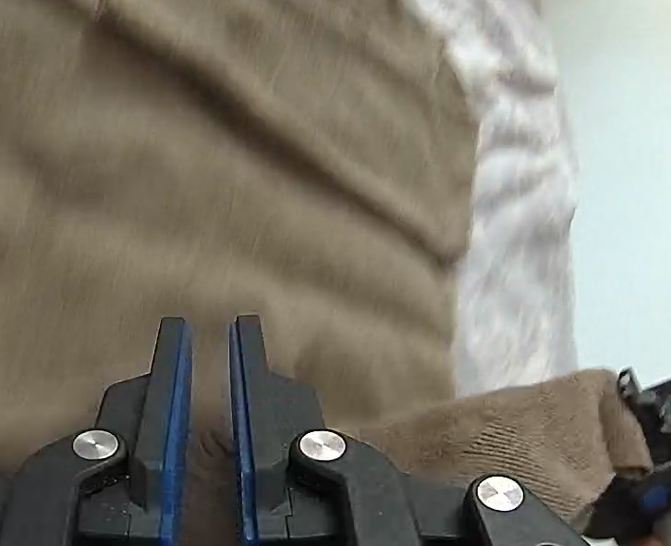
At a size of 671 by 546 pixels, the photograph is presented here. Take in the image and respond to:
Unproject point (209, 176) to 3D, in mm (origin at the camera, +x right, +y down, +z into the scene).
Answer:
(-60, -46, 264)

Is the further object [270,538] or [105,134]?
[105,134]

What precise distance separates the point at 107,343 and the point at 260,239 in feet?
0.341

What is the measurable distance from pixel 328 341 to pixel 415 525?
0.836 feet

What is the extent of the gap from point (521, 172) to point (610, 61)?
102.5 centimetres

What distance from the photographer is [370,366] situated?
35.6 centimetres

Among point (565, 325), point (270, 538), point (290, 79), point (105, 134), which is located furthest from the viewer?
point (565, 325)

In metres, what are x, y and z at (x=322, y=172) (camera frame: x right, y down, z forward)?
(-0.008, -0.060, 0.337)

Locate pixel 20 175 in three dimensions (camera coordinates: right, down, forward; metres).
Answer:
(-0.115, -0.034, 0.183)

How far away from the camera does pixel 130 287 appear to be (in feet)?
0.725

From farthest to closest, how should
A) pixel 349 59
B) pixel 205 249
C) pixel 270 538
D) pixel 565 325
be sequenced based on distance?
pixel 565 325 > pixel 349 59 > pixel 205 249 > pixel 270 538

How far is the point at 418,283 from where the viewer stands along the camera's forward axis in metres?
0.422

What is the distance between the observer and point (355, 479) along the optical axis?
0.075 metres

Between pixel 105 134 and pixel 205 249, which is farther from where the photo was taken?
pixel 205 249

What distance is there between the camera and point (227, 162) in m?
0.274

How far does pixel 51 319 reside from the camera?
191mm

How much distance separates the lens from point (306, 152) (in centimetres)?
32.3

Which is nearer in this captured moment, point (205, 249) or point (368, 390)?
point (205, 249)

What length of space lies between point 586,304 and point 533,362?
0.827m

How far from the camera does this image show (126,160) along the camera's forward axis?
0.737 ft

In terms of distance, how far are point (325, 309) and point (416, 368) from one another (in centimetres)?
11.7

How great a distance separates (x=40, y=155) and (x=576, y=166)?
69.7 cm

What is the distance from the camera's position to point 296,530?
7.1 cm
